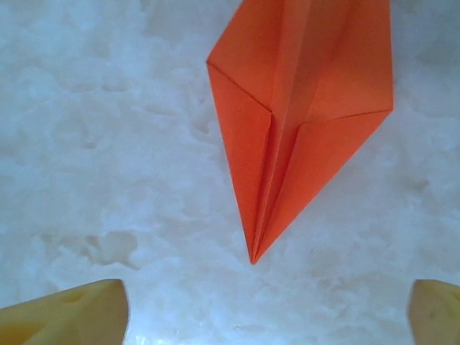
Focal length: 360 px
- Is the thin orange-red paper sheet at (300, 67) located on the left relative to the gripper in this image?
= Nope.
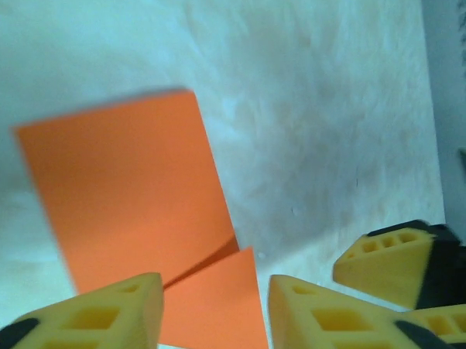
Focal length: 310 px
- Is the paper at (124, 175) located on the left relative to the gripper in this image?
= Yep.
